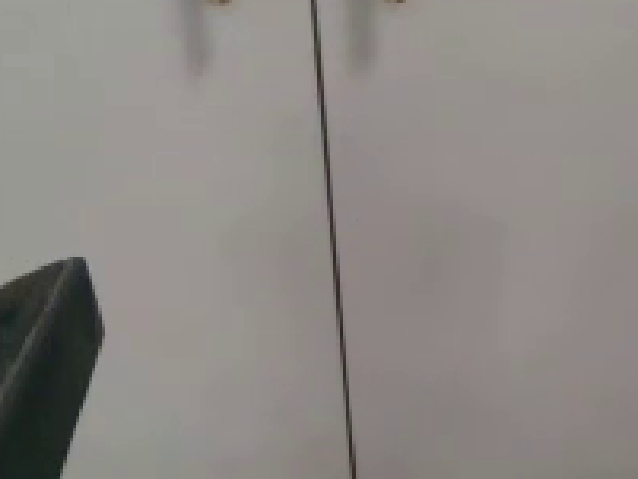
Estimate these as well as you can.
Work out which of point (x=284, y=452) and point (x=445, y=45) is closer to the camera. It's point (x=445, y=45).
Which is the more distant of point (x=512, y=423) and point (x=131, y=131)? I think point (x=512, y=423).
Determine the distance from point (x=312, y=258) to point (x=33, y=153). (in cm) That's roughly 15.3 centimetres.
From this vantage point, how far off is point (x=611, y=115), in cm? Somewhere near 51.1 centimetres.
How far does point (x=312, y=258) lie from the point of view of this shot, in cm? 56.7 centimetres or so.
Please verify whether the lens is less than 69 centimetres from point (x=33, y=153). yes
